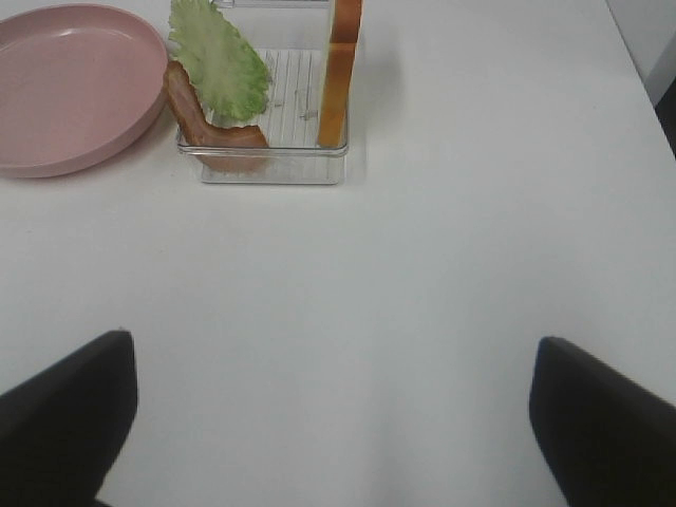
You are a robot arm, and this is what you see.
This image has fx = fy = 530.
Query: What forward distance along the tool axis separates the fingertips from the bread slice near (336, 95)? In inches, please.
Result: 12.5
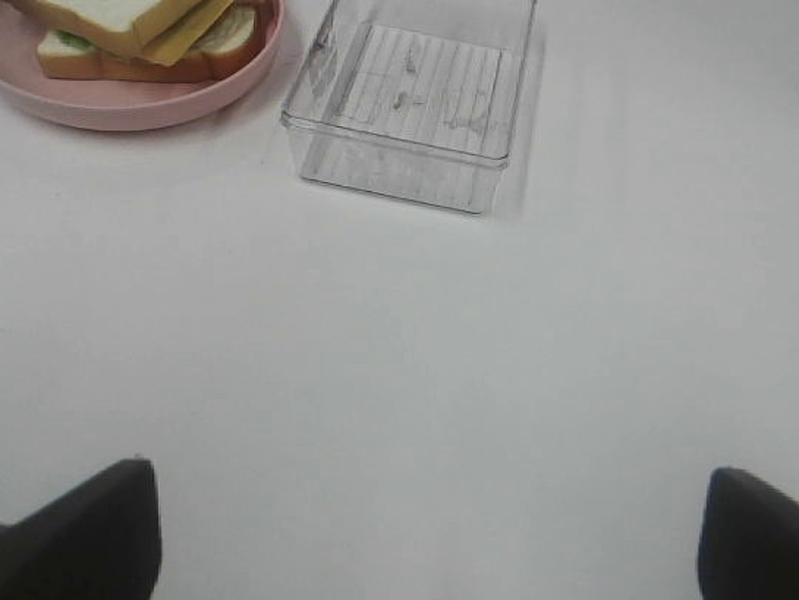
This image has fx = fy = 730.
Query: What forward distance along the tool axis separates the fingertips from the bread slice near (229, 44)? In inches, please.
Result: 16.2
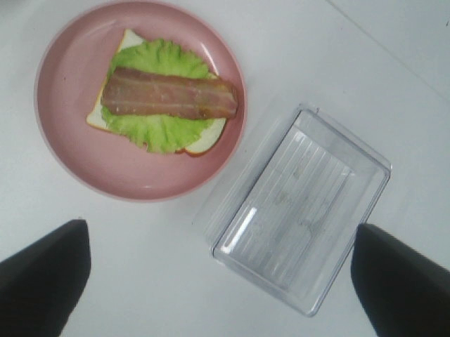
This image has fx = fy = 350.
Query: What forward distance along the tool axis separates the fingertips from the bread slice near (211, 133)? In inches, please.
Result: 10.0
